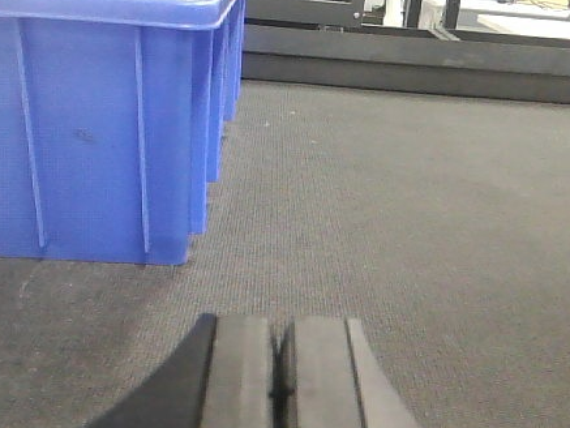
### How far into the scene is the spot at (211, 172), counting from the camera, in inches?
~20.9 in

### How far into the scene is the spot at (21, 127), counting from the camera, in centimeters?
~37.4 cm

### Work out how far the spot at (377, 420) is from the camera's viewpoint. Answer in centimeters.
~8.4 cm

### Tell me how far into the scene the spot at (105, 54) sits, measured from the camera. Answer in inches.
~14.3 in

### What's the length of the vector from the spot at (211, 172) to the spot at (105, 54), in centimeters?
~18.2 cm

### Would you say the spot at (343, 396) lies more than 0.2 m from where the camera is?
no

